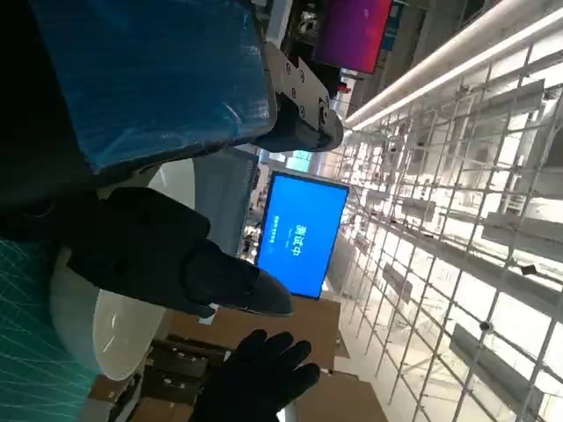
For this image, determine the depth of the plate.
roughly 35.9 cm
